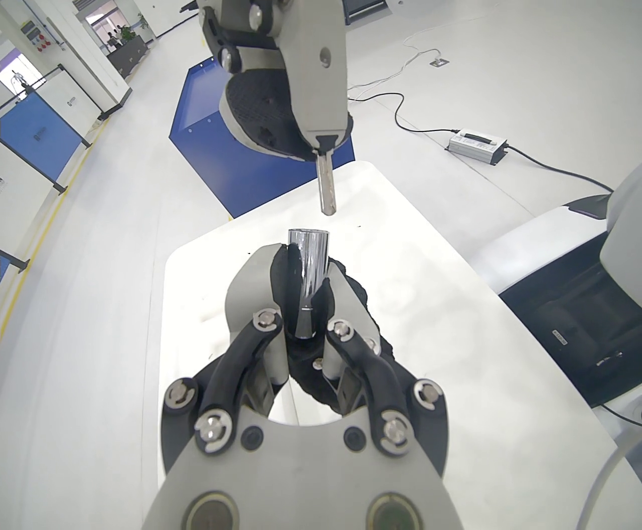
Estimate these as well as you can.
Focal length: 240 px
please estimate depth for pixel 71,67 3.92 m
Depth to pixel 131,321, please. 1.43 m
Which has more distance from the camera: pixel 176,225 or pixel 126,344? pixel 176,225
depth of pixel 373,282 0.42 m
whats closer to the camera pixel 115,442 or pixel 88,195 pixel 115,442
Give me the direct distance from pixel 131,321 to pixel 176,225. 0.76 m
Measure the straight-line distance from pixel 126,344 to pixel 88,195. 2.55 m
